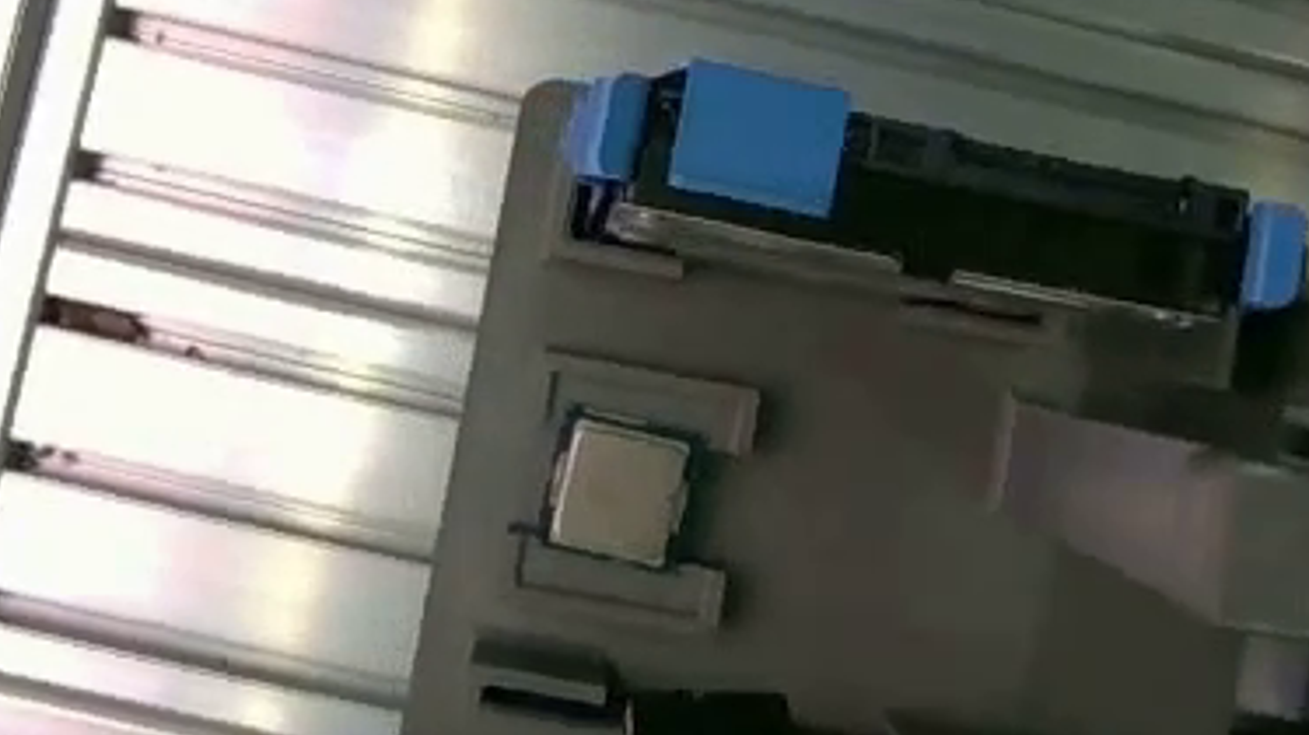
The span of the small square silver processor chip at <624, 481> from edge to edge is 3.3 centimetres.
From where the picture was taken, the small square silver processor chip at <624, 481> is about 35.3 centimetres away.
